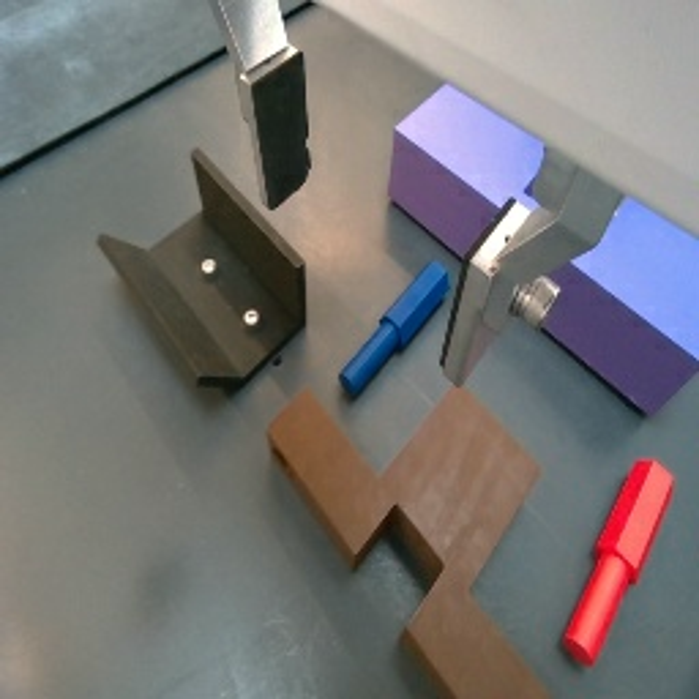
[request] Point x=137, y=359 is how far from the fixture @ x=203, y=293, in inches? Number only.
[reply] 2.2
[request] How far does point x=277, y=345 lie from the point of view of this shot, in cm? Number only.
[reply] 29.4
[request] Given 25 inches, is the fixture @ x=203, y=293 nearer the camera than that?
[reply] Yes
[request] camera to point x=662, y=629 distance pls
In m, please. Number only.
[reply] 0.230
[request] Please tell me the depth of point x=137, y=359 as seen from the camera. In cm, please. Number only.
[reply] 29.3
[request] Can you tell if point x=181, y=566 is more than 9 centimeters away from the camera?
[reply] Yes
